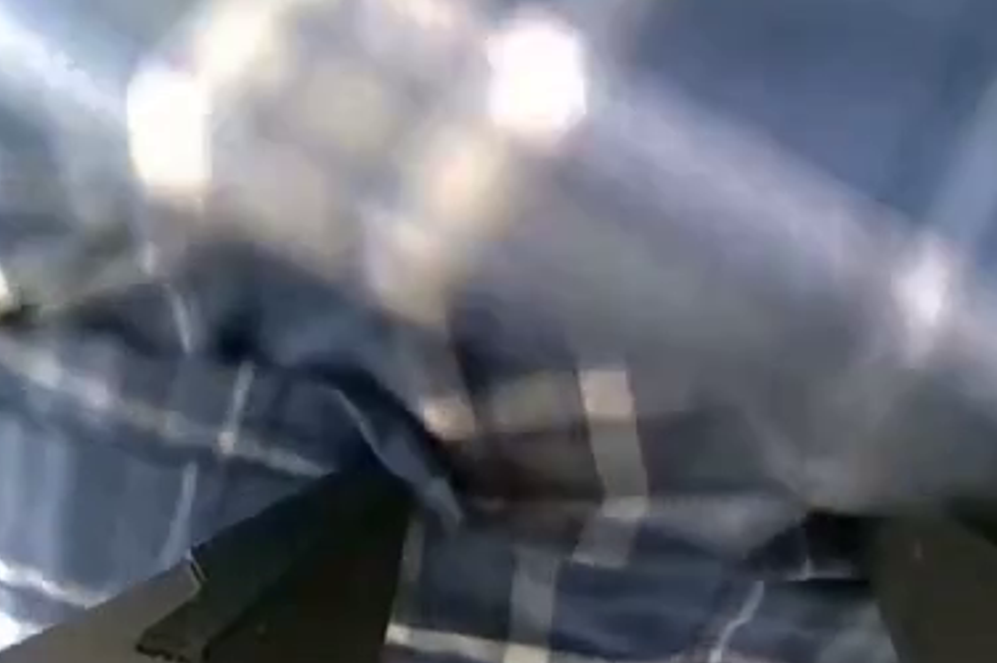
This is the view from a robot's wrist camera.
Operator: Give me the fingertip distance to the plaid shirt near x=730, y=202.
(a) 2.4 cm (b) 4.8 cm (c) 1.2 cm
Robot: b
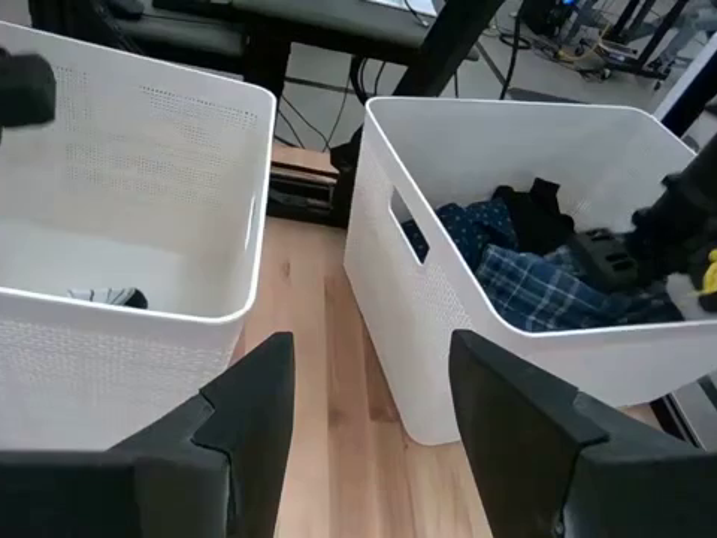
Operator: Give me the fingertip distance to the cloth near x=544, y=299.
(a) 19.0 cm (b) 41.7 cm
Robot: b
